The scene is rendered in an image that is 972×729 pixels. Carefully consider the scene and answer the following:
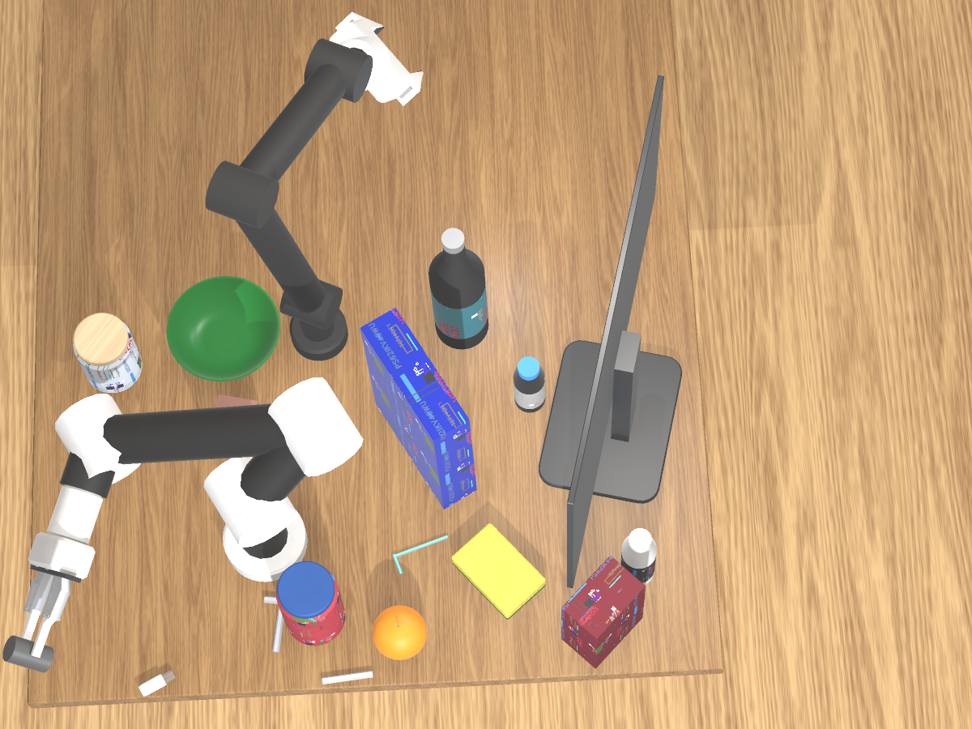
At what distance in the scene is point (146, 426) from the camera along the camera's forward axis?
327.1 centimetres

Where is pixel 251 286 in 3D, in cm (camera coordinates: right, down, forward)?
(-33.2, -11.1, 354.7)

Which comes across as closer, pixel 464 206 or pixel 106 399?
pixel 106 399

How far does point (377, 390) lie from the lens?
3425 millimetres

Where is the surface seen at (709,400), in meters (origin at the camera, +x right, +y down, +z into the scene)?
(0.397, 0.064, 4.463)

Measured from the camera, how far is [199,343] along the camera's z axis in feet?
11.67

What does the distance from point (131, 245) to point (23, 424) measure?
96.2 cm

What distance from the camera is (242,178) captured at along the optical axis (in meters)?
2.92

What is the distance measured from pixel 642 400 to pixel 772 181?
1219mm

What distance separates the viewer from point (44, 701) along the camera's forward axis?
11.097 feet

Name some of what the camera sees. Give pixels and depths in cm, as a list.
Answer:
- bottle [639,555]: 330.4 cm
- jar [310,603]: 327.0 cm

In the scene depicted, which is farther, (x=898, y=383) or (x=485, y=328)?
(x=898, y=383)

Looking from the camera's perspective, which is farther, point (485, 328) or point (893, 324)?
point (893, 324)

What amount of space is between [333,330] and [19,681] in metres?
1.15

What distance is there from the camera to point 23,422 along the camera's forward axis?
14.725 ft

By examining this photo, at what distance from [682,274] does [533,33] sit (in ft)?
1.46

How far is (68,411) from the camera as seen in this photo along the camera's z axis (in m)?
3.32

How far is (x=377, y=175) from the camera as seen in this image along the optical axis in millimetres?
3650
